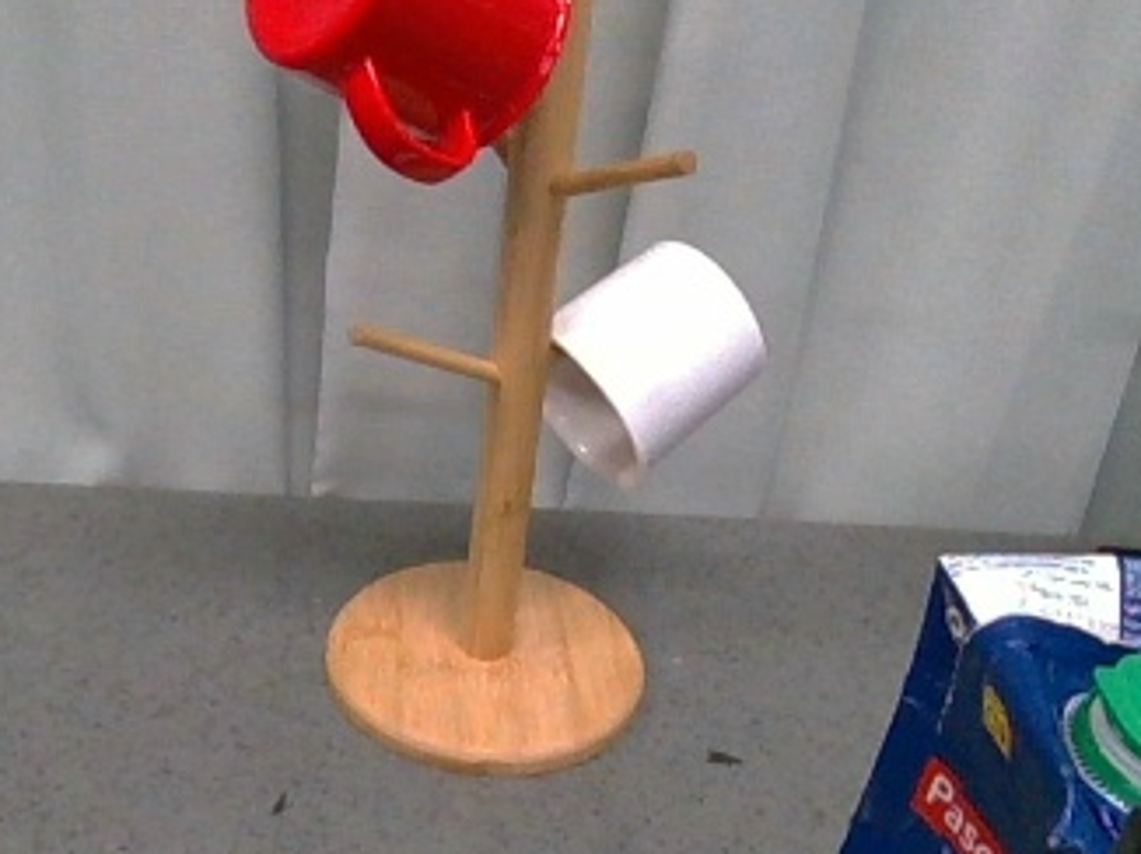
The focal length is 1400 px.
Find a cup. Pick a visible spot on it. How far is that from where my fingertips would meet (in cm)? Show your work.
Where the fingertips would meet: pixel (521, 846), depth ≈ 10.2 cm
Cup: pixel (656, 344), depth ≈ 49.5 cm
Ahead = object depth − fingertip depth = 49.5 − 10.2 = 39.3 cm
Right of the fingertips ≈ 8.8 cm
Down from the fingertips ≈ -10.6 cm
Distance = √(ahead² + right² + down²) = √(39.3² + 8.8² + (-10.6)²) = 41.6 cm
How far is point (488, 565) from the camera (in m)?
0.54
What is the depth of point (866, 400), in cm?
66.9
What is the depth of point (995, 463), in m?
0.68
